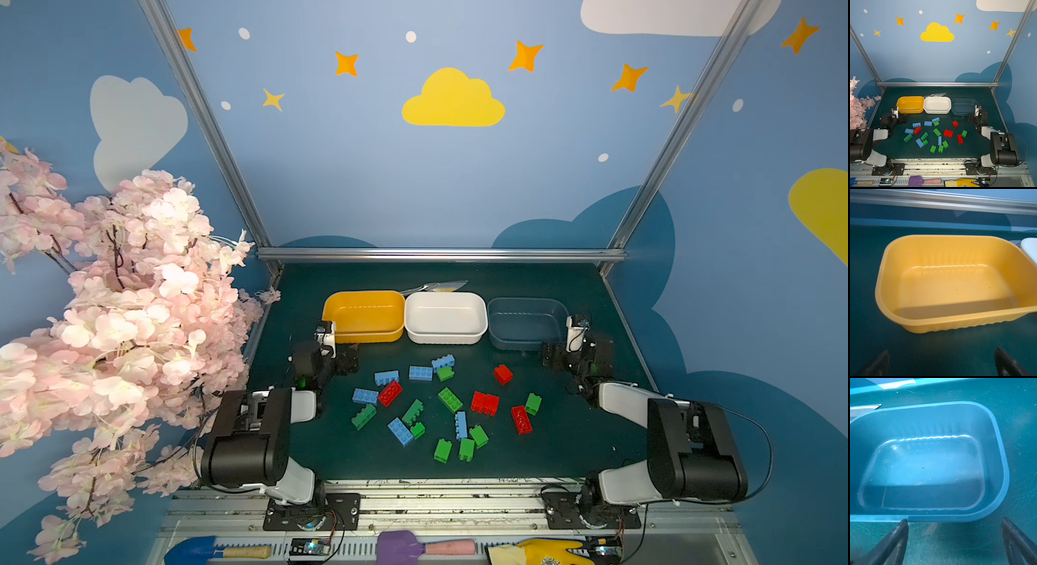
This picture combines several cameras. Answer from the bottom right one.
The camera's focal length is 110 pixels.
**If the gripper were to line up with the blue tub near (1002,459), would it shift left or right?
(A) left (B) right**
(B) right

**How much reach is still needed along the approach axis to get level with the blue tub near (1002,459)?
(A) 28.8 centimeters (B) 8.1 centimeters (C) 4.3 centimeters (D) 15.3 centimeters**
(C) 4.3 centimeters

